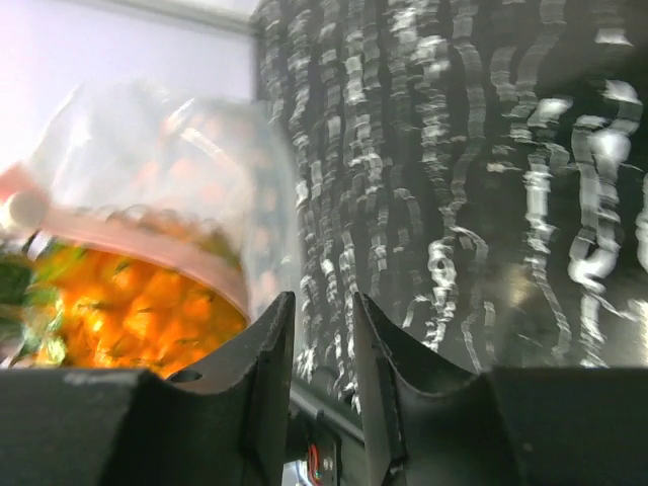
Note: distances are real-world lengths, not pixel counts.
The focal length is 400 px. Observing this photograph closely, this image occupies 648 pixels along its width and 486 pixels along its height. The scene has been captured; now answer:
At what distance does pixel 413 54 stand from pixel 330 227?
237mm

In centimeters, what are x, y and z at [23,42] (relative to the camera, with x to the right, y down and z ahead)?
(-53.1, -35.8, 68.6)

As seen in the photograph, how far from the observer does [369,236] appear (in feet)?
1.508

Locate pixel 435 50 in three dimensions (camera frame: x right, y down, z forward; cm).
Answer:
(9.9, -18.2, 36.3)

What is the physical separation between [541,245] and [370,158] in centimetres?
23.3

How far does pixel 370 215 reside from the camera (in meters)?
0.458

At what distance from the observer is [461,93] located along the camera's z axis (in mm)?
335

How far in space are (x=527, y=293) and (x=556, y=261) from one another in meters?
0.032

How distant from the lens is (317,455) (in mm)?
563

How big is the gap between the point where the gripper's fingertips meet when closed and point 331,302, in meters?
0.396

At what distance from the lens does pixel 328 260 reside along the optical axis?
1.794 ft

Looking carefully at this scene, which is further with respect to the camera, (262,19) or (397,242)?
(262,19)

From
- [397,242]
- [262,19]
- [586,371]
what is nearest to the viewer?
[586,371]

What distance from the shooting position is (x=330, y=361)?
542 mm

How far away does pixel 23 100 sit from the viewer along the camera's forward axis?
687 millimetres

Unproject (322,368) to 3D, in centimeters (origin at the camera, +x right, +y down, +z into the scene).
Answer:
(-0.8, 17.2, 56.3)

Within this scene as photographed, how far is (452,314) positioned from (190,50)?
769 millimetres

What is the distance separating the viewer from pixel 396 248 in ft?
1.362

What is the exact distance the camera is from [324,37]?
0.556 meters

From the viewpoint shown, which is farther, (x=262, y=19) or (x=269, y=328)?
(x=262, y=19)

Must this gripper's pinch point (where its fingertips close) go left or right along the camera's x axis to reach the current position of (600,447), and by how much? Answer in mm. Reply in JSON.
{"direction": "right", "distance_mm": 23}

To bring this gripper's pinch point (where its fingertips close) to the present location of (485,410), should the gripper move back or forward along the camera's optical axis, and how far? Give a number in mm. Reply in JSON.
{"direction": "back", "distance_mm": 116}

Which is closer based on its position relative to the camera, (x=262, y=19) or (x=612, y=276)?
(x=612, y=276)

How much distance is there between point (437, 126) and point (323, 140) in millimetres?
229

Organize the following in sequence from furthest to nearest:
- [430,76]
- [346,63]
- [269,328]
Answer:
[346,63]
[430,76]
[269,328]

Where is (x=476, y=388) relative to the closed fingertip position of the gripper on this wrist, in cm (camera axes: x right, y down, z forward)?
(1.5, -0.7, -11.4)

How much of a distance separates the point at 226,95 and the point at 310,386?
62.1 cm
